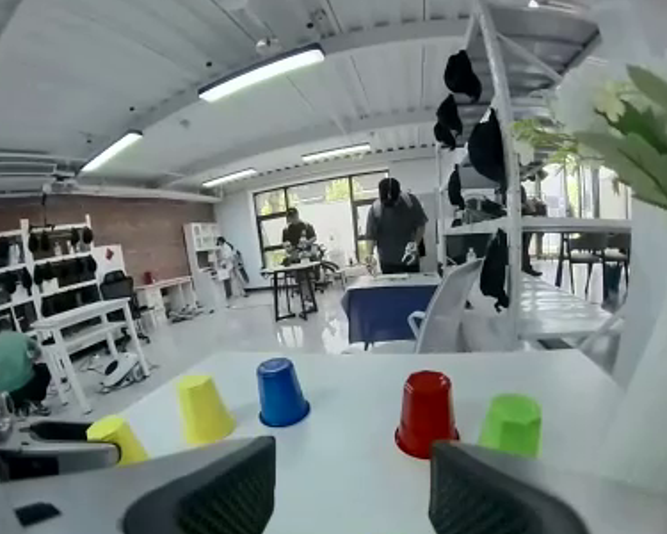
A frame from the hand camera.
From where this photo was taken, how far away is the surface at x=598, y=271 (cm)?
It's 231.4 cm away.
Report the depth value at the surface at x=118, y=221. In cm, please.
423.4 cm, roughly.
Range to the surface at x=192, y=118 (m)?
Estimated at 3.277 m.
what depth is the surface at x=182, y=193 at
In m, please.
That's 5.321 m.
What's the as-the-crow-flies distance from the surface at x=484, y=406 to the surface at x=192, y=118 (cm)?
My estimate is 425.5 cm.
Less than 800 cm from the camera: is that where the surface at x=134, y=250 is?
yes
